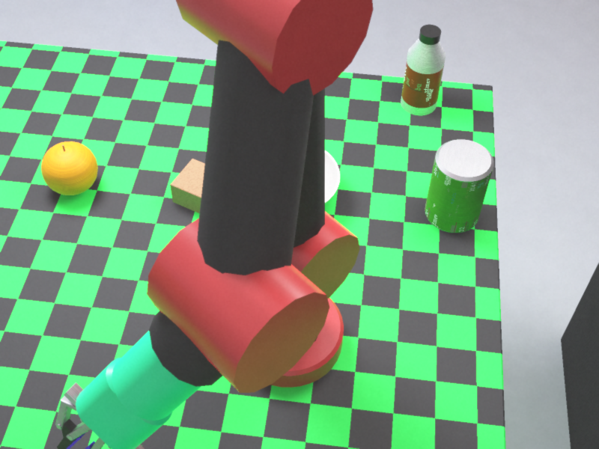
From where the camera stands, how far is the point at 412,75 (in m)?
1.197

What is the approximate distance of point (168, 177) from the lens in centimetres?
116.1

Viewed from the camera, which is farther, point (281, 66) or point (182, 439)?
point (182, 439)

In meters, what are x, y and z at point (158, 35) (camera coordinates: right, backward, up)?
(-0.431, -2.504, 0.577)

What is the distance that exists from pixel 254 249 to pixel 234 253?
0.048ft

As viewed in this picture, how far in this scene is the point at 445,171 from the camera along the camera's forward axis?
1.027 metres

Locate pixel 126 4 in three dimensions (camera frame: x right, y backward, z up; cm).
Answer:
(-54.7, -260.2, 69.9)

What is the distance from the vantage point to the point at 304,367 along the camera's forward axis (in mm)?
931

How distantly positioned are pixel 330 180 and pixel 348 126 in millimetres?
138

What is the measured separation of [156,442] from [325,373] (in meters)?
0.206

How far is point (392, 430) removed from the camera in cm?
92.2

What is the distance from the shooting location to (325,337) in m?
0.957

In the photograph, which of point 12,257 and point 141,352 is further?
point 12,257

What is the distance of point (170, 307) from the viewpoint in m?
0.637

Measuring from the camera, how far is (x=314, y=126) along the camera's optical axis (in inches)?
26.46

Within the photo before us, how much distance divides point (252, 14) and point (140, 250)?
58.0 centimetres

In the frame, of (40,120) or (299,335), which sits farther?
(40,120)

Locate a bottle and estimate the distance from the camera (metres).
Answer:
[423,72], 1.184 metres
